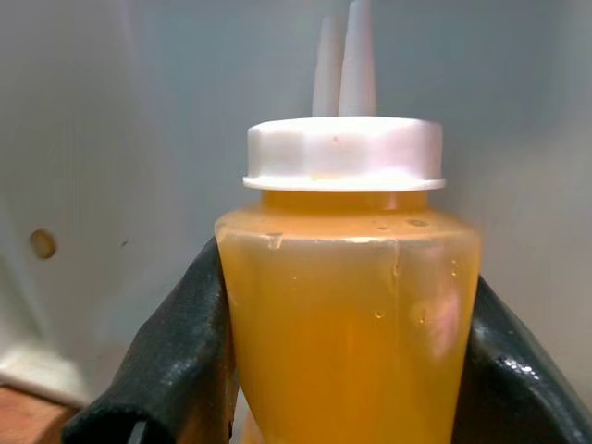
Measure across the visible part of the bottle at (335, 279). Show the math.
Real size: about 4.4 cm
Opposite edges: (225, 279), (477, 279)
Apparent size = 477 - 225 = 252 px
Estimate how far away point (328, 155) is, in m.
0.062
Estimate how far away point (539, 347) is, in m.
0.060
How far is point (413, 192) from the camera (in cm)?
7.5
